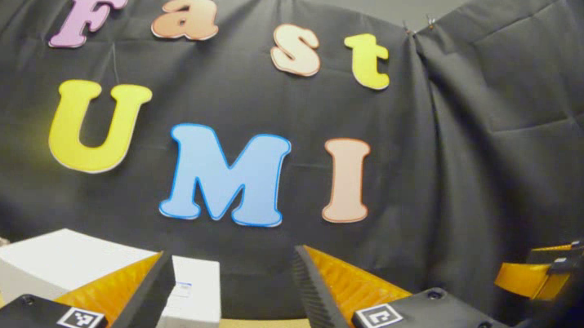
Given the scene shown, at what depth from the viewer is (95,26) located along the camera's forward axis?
0.66 metres

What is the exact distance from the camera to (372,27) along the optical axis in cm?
108.7

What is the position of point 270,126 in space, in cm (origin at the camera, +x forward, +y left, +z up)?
(80.8, 6.5, 13.2)

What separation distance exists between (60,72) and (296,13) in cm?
100.3

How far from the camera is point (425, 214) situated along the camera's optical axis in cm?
83.5

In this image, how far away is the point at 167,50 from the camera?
741 mm

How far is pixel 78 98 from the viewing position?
59.7cm

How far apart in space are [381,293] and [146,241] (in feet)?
2.28

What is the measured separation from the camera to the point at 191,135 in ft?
2.34

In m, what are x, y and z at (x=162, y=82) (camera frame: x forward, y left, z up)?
(0.719, 0.405, 0.296)

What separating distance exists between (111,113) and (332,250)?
2.757 ft

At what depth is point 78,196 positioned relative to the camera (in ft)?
1.83

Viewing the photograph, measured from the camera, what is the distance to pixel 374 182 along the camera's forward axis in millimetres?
872

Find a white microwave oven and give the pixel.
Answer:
(69, 265)

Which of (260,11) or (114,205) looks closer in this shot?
(114,205)

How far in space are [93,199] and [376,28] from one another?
142.7cm

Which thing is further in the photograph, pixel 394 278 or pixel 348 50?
pixel 348 50
